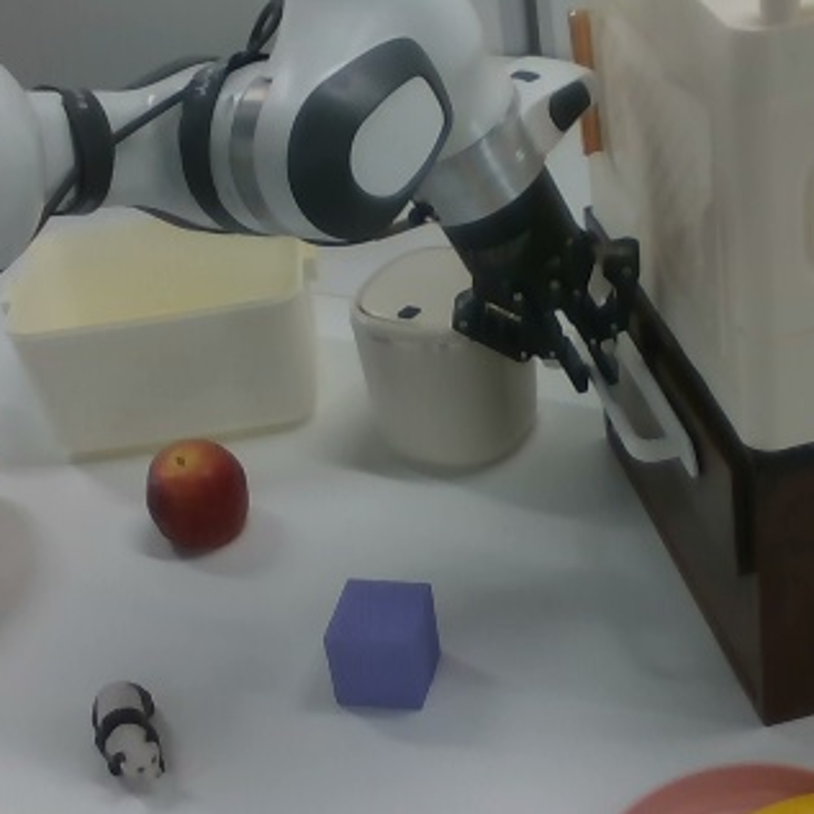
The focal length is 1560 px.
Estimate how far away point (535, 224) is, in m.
0.928
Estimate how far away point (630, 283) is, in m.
0.977
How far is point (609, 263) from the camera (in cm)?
97.6
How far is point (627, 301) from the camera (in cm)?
98.7
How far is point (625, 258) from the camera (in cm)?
97.1
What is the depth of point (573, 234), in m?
0.957
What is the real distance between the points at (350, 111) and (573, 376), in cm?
30.8
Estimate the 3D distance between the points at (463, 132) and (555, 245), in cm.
10.6
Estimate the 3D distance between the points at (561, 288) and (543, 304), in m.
0.025
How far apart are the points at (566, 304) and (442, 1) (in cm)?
22.7
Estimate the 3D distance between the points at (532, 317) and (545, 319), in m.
0.018
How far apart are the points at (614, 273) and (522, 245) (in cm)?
7.7
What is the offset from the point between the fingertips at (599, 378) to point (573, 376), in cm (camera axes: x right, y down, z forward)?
-1.8, -0.1, -1.6
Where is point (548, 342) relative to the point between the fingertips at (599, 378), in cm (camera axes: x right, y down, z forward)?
-3.6, -2.3, -3.7
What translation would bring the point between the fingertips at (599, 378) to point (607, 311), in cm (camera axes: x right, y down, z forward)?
0.2, -4.2, -4.3
